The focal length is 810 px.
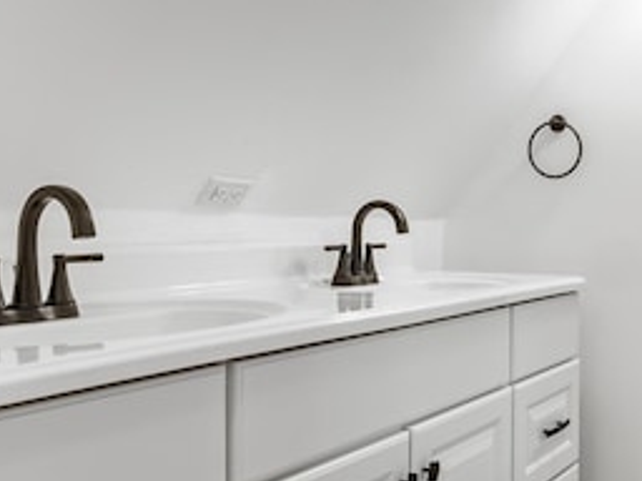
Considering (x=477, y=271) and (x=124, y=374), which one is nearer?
(x=124, y=374)

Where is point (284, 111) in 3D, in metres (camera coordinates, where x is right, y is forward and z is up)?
(-0.07, 1.77, 0.28)

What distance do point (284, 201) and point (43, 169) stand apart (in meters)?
0.61

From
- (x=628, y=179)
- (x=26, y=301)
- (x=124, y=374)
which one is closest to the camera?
(x=124, y=374)

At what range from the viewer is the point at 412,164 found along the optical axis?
220 centimetres

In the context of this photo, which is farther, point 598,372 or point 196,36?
point 598,372

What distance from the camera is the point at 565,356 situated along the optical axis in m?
1.95

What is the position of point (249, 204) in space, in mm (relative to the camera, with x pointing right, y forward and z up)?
(-149, 1926, 86)

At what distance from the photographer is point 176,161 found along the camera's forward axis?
1694mm

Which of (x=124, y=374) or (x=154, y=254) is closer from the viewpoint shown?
(x=124, y=374)

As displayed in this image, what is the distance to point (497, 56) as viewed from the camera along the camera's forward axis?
6.71 ft

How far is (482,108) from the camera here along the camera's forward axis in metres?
2.19

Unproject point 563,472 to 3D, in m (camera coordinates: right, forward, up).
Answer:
(0.59, 1.93, -0.57)

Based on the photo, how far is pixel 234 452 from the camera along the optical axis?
1.13 meters

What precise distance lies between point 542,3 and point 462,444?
112cm

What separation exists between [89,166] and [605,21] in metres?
1.38

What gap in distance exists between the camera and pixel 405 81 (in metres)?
1.93

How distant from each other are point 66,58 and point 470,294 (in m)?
0.83

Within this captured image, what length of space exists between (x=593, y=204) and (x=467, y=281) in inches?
17.0

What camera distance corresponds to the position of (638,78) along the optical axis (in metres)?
2.07

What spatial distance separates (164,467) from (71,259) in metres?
0.56

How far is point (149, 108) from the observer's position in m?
1.56

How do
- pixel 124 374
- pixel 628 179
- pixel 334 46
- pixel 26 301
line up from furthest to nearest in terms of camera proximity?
pixel 628 179 > pixel 334 46 > pixel 26 301 > pixel 124 374
